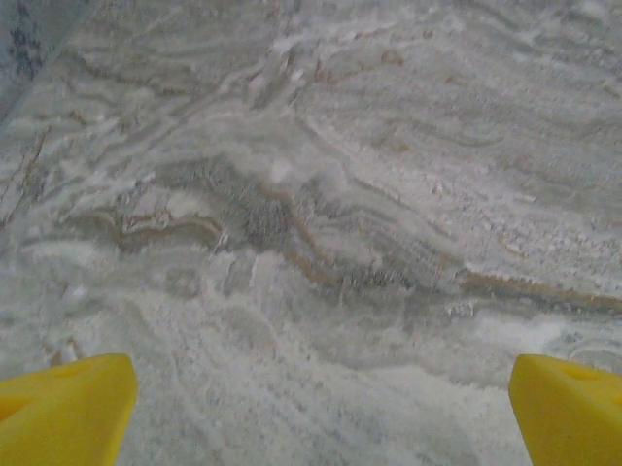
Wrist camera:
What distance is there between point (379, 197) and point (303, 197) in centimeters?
3.8

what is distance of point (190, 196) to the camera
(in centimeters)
19.7

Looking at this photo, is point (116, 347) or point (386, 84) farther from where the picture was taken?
point (386, 84)

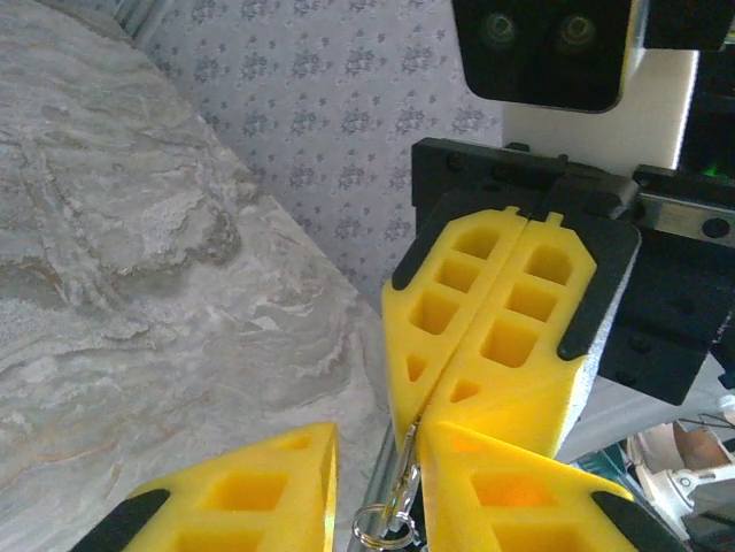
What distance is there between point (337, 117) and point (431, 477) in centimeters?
67.7

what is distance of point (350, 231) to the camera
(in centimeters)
74.1

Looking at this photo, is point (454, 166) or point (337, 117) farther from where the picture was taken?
point (337, 117)

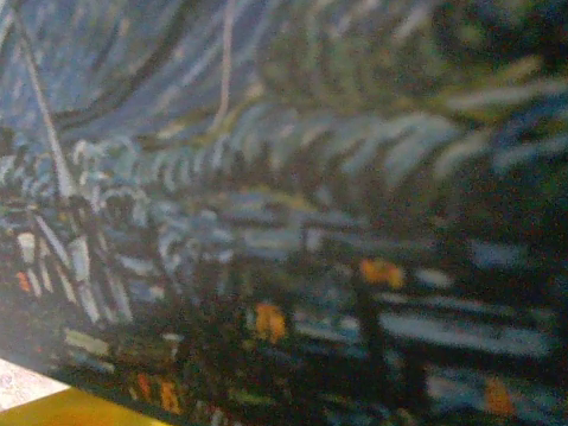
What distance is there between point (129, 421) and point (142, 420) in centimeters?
0.2

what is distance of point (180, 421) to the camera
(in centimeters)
6.8

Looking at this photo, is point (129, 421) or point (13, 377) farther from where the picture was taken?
point (13, 377)

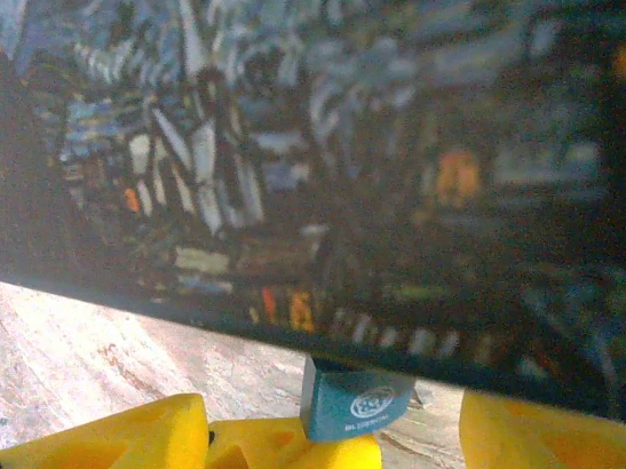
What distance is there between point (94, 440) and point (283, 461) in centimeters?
4.1

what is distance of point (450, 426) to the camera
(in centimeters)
12.0

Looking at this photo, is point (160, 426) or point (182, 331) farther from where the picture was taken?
point (182, 331)

